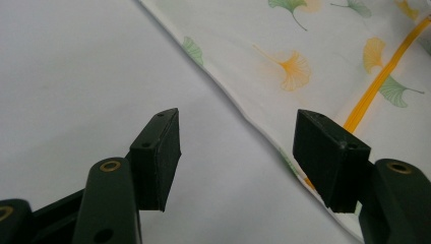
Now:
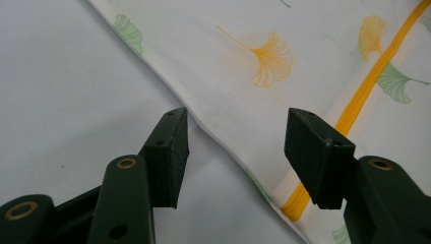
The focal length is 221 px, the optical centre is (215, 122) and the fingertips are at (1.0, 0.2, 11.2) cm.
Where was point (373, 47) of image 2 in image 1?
[375, 62]
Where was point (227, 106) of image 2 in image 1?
[263, 104]
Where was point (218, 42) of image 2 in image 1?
[254, 57]
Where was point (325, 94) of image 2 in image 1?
[336, 98]
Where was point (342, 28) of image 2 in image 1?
[349, 47]
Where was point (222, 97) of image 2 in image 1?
[260, 97]
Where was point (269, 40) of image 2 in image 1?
[292, 56]
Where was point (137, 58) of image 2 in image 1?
[199, 68]
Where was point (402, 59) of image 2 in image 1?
[400, 72]
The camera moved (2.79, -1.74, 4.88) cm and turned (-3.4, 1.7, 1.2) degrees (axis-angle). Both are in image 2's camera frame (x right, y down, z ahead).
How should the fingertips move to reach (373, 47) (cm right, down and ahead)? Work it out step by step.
Match in image 1: (375, 62)
Lens distortion: small
Corrected for the turn = (375, 62) rotated by (3.4, -1.7, -1.2) degrees = (367, 46)
Disparity in x = 367 - 373 = -6 px, too small to triangulate
Depth by eye ≈ 21.0 cm
Right of the camera ≈ 15.2 cm
Down from the camera ≈ -7.2 cm
From the fingertips = (right, down, depth) - fingertips = (15.2, -7.2, 21.0) - (1.0, 0.2, 11.2) = (14.2, -7.4, 9.8) cm
Between the fingers? no
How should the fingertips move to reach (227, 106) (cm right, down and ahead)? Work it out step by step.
Match in image 1: (263, 104)
Lens distortion: small
Corrected for the turn = (263, 104) rotated by (3.4, -1.7, -1.2) degrees = (256, 90)
Disparity in x = 256 - 227 = 29 px
Pixels from centre = 256 - 215 = 41 px
Depth = (focal length × move right - pixels from centre × move ahead) / disparity = (221 × 2.79 - 41 × 4.88) / 29 = (616.59 - 200.08) / 29 = 416.51 / 29 = 14.4 cm
Right of the camera = (x - centre x) × depth / focal length = (227 - 215) × 14.4 / 221 = 0.8 cm
Down from the camera = (y - centre y) × depth / focal length = (106 - 122) × 14.4 / 221 = -1.0 cm
From the fingertips = (right, down, depth) - fingertips = (0.8, -1.0, 14.4) - (1.0, 0.2, 11.2) = (-0.2, -1.2, 3.2) cm
Between the fingers? no
